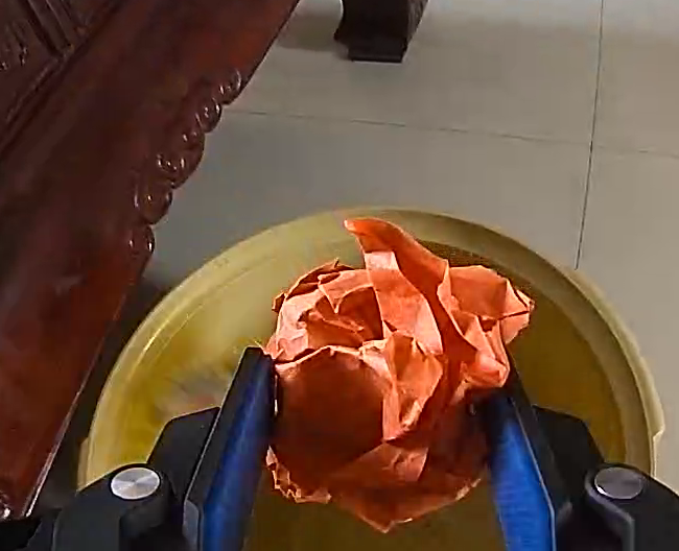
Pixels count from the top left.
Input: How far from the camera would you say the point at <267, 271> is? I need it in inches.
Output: Somewhere near 14.4 in.
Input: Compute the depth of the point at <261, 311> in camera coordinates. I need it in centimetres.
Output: Roughly 37.7 cm from the viewpoint.
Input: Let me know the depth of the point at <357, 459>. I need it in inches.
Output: 4.3 in, roughly.
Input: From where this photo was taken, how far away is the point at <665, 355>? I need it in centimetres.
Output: About 54.8 cm.
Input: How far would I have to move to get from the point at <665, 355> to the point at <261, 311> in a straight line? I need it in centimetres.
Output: 39.5 cm or so.
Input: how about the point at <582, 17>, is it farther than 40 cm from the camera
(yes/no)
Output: yes
